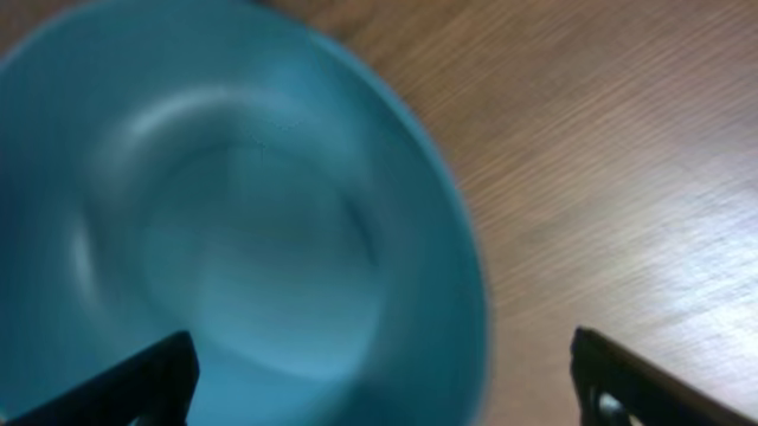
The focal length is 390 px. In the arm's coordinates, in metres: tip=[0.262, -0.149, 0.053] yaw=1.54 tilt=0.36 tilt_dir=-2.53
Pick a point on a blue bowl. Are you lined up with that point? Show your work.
Blue bowl: at (232, 208)
Spot straight below the gripper: (408, 278)
Gap right in the picture ≈ -0.079 m
Gap up in the picture ≈ 0.025 m
Picture right, in the arm's axes = (cos(yaw), sin(yaw)) = (cos(1.54), sin(1.54)) = (0.031, 1.000)
Picture up, in the arm's axes = (-sin(yaw), cos(yaw)) = (-1.000, 0.031)
Move = gap right × picture right + gap up × picture up = -0.079 × (0.031, 1.000) + 0.025 × (-1.000, 0.031) = (-0.027, -0.078) m
Goal = tip + move = (0.262, -0.149) + (-0.027, -0.078) = (0.235, -0.227) m
Distance to move = √((-0.027)² + (-0.078)²) = 0.083 m
Lined up (within 0.02 m)? 0.083 ≥ 0.02, so no
